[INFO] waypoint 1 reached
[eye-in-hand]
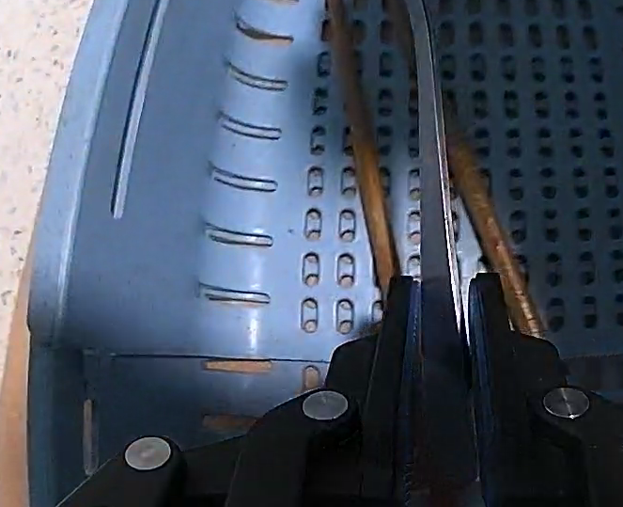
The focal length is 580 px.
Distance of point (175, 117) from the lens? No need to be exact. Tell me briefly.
0.15 m from the camera.
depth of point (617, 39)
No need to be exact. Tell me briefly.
Roughly 0.17 m.
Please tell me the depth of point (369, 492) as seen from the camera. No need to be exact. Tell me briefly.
0.07 m, roughly.
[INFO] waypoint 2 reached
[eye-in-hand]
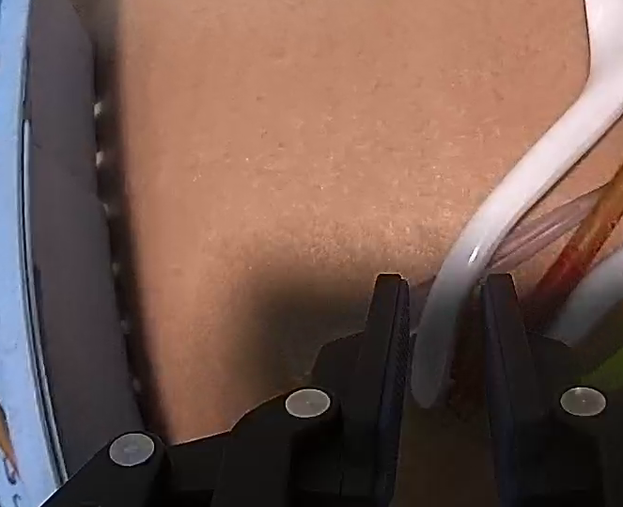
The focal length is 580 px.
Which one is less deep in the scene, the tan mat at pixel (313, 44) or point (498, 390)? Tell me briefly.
Closer: point (498, 390)
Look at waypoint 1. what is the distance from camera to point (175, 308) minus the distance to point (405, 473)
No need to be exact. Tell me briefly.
About 0.07 m further away.
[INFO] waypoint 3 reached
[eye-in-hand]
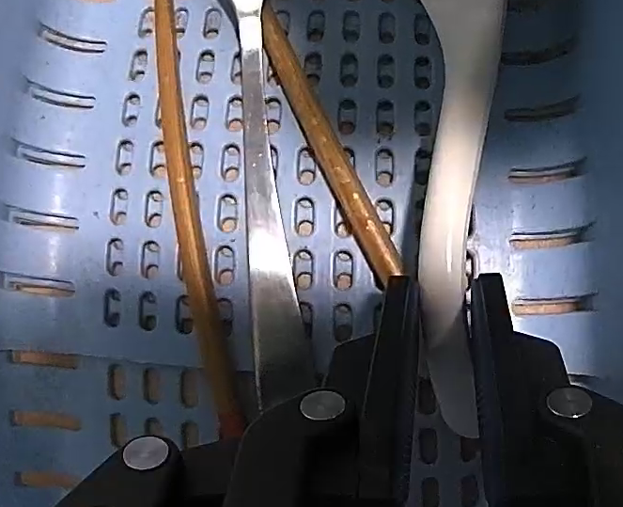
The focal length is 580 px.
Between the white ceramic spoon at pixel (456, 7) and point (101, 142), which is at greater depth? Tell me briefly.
That's point (101, 142).
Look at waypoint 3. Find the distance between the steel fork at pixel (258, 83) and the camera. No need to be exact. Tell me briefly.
Its depth is about 0.15 m.
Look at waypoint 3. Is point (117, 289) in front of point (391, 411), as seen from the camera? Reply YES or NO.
NO
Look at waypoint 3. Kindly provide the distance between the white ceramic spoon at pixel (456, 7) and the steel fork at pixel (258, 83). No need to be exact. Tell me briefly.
It comes to 0.06 m.
